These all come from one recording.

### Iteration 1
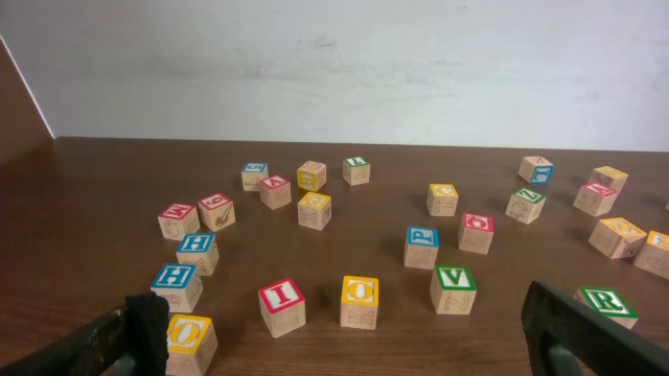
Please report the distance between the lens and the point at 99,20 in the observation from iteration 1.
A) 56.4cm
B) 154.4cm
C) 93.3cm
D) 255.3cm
A


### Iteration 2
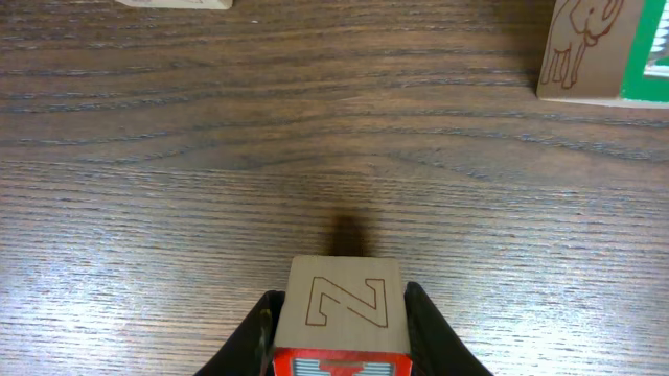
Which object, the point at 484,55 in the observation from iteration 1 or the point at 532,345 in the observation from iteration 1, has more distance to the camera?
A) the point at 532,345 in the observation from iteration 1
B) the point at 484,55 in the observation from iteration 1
B


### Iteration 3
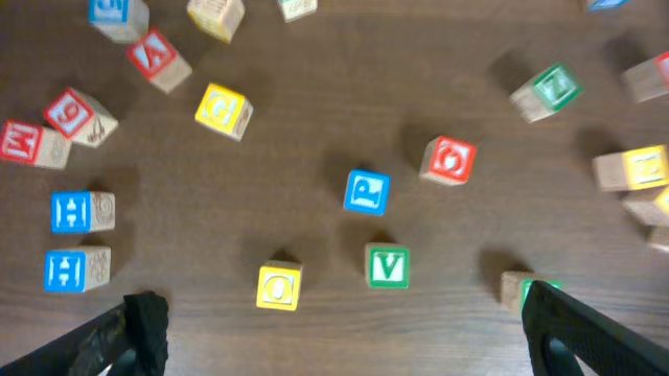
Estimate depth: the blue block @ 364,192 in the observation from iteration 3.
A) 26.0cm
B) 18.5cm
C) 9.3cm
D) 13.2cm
A

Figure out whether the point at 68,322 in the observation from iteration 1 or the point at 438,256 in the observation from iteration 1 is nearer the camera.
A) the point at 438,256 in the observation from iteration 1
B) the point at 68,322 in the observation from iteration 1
B


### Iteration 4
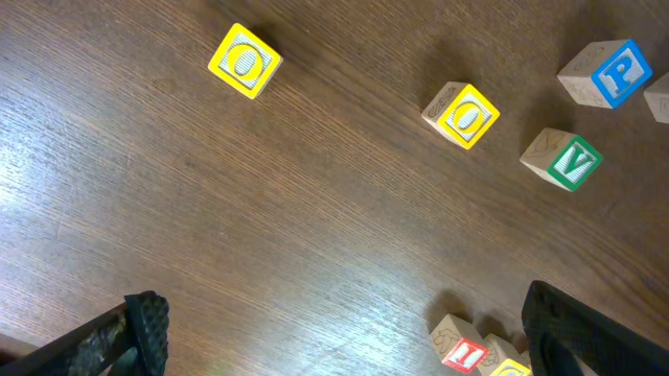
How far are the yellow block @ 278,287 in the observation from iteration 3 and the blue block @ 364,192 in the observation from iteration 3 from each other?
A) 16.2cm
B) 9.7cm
B

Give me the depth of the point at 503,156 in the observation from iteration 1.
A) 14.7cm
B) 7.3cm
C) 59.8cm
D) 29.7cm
C

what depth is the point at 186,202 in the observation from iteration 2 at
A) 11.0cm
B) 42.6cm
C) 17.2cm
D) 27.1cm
A

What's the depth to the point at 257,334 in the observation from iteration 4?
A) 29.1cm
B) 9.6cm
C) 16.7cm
A

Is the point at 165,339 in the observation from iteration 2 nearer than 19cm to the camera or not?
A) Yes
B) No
A

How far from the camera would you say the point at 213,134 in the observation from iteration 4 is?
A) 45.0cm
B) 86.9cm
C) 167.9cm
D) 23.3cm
D

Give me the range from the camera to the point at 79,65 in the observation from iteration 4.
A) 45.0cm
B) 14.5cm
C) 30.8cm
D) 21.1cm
D

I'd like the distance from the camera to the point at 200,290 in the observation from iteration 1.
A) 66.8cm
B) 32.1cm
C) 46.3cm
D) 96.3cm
B

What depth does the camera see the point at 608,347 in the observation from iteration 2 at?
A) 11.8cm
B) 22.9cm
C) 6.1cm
A

